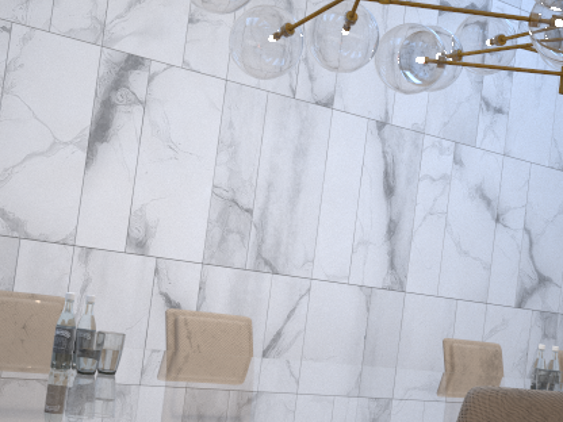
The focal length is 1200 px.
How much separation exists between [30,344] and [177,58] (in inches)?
155

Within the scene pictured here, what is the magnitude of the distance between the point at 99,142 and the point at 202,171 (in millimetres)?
822

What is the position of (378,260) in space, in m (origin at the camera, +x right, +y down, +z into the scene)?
(0.73, 0.38, 9.12)

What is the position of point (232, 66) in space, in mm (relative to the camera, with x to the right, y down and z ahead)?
(-335, -976, 8130)

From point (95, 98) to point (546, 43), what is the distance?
156 inches

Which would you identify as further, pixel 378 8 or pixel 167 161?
pixel 378 8

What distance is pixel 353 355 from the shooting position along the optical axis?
8981 mm

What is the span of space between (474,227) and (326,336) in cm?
181

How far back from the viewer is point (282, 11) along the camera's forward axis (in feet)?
14.7

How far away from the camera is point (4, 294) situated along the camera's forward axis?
4.73 m

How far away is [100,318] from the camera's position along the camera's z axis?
24.6 feet

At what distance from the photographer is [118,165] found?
7.56 metres

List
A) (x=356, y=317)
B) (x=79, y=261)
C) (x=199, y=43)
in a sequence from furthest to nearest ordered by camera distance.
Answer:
(x=356, y=317) > (x=199, y=43) > (x=79, y=261)

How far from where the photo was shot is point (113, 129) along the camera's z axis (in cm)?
752

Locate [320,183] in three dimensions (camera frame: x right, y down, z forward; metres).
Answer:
(0.28, -0.20, 8.70)

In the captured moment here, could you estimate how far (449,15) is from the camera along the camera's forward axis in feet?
31.4

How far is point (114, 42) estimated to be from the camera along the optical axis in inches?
296

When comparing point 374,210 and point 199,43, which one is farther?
point 374,210

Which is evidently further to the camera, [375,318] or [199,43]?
[375,318]

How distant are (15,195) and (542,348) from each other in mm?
3542

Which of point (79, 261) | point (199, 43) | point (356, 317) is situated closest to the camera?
point (79, 261)

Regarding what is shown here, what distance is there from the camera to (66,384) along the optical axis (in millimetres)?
2918

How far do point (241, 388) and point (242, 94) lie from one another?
494 cm
